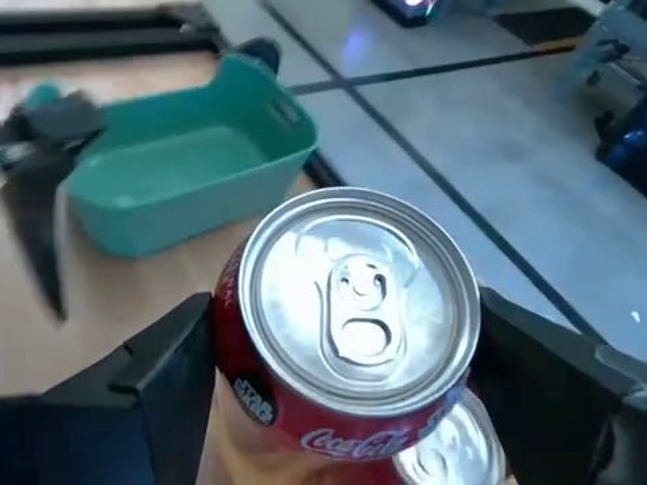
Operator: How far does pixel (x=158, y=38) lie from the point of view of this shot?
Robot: Looks like 50.5 centimetres.
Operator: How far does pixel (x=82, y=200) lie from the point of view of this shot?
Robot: Looks like 28.3 centimetres.
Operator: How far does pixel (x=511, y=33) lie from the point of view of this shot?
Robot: Looks like 336.4 centimetres.
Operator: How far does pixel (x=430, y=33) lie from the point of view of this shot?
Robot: Looks like 296.6 centimetres.
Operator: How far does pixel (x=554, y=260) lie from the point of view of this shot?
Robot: Looks like 185.0 centimetres.
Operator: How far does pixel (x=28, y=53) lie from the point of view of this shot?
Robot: Looks like 43.6 centimetres.
